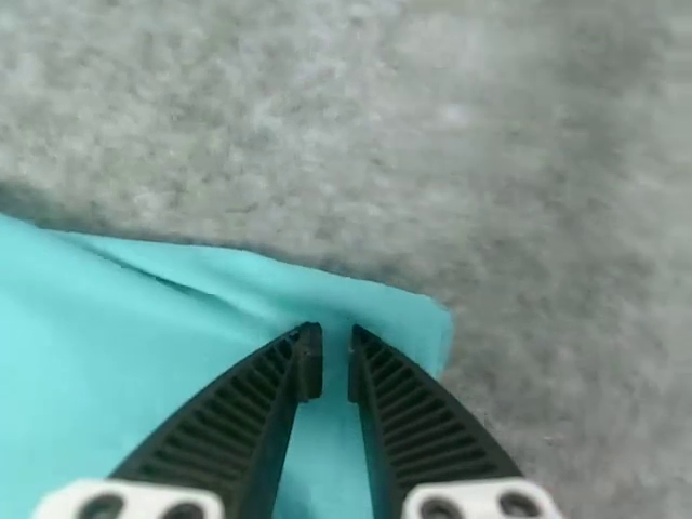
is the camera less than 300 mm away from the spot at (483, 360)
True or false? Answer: true
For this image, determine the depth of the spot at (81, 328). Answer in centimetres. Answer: Looks like 11.5 cm.
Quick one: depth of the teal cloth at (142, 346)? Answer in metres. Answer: Estimated at 0.118 m.
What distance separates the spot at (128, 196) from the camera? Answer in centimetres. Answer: It's about 11.5 cm away.
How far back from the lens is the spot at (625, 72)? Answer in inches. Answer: Maybe 5.0 in.
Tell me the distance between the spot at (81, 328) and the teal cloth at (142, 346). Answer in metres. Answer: I'd say 0.014 m.
